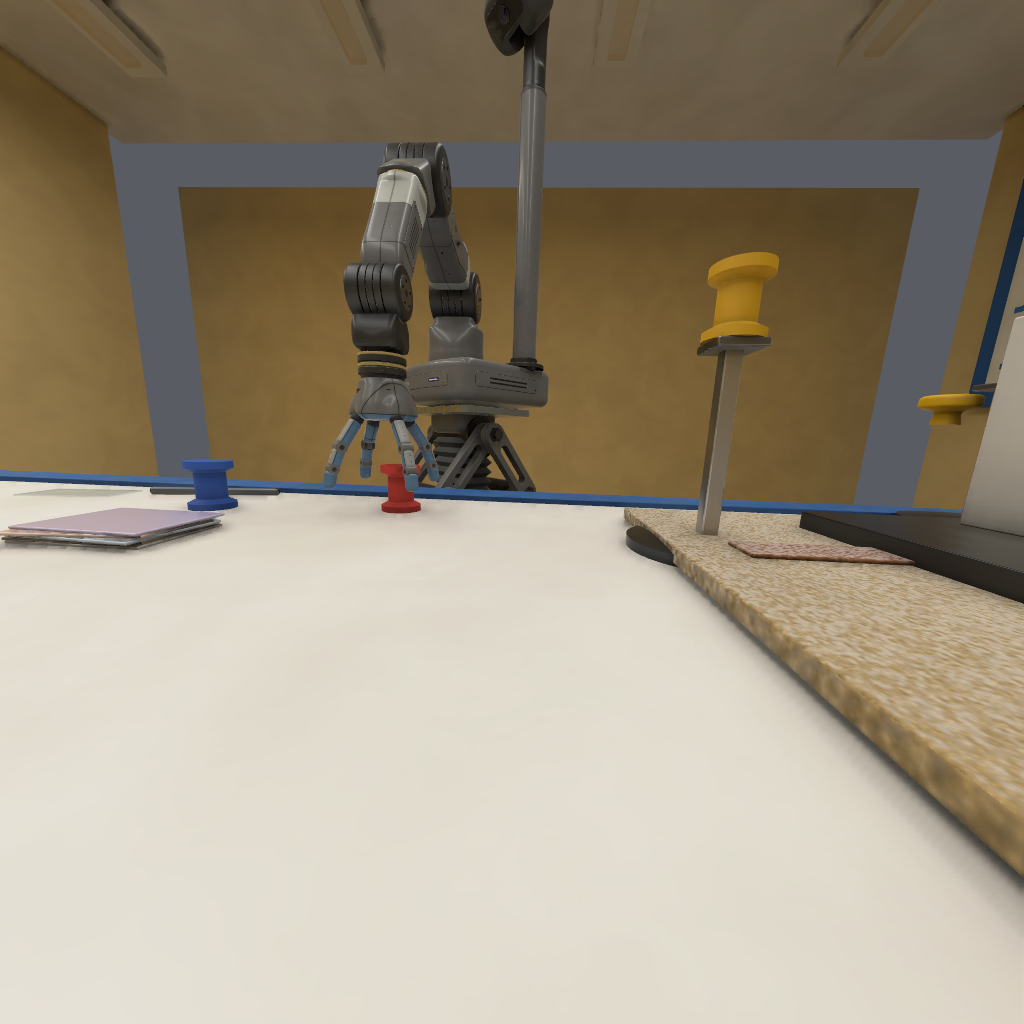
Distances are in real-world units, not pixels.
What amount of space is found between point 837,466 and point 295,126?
5.57 metres

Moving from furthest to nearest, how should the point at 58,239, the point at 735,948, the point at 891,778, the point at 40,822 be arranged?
1. the point at 58,239
2. the point at 891,778
3. the point at 40,822
4. the point at 735,948

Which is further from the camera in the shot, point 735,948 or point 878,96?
point 878,96

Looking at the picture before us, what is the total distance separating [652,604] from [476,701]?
0.14 meters

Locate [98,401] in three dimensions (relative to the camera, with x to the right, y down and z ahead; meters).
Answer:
(-3.201, -0.856, 2.941)

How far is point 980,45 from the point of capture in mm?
2144

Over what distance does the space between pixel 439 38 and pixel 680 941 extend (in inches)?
140.77

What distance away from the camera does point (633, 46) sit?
2115mm

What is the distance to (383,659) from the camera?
17.7cm

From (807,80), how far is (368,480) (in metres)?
4.49

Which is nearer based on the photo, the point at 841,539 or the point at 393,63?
the point at 841,539

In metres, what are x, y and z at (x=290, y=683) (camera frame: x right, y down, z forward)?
(-0.092, 0.071, 0.158)

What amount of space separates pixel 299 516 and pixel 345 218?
443.7 cm

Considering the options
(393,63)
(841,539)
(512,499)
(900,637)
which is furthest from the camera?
(393,63)

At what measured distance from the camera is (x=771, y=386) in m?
3.70

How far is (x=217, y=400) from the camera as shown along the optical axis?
4.04 meters

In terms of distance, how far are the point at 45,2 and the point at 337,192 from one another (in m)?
1.77

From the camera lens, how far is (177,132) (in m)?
2.98

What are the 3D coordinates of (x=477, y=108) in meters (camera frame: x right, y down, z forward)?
(-0.242, -2.834, 2.668)

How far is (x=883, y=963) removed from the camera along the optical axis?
3.07 inches

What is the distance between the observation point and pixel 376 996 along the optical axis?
0.233 ft

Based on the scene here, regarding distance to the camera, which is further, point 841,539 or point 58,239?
point 58,239

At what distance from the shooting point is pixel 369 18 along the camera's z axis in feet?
6.92
